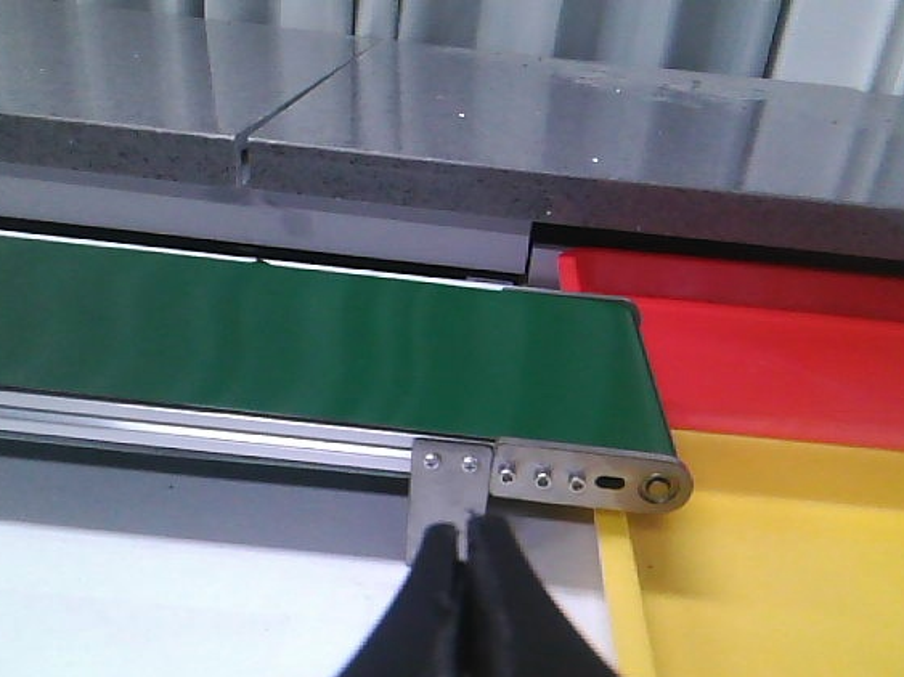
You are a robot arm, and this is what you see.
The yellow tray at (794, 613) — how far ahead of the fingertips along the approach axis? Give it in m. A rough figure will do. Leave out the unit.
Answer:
0.19
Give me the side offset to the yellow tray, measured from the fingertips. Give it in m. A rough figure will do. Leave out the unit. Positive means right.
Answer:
0.14
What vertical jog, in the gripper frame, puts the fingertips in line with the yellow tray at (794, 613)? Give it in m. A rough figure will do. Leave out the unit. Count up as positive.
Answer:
-0.15
